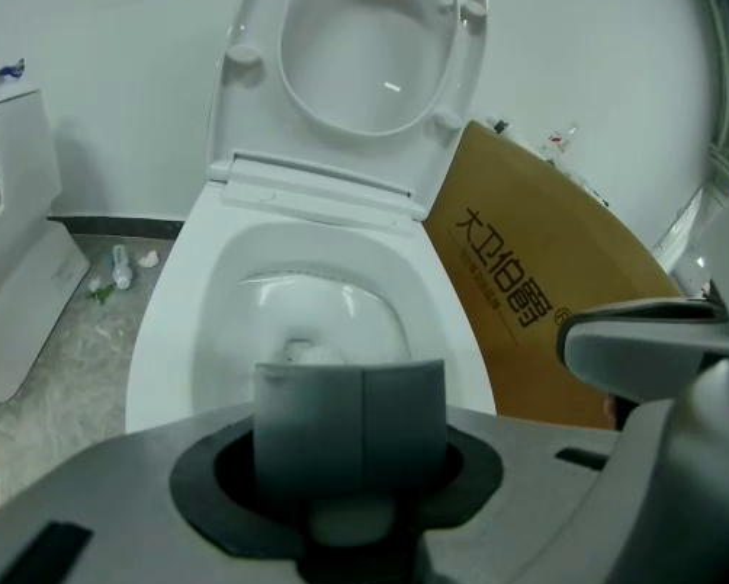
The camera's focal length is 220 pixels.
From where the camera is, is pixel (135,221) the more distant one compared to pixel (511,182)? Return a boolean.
True
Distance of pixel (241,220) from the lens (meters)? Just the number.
0.25
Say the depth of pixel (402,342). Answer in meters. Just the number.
0.34
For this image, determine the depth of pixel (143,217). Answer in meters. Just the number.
0.53
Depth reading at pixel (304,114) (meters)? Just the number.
0.24
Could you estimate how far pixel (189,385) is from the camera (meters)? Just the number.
0.12
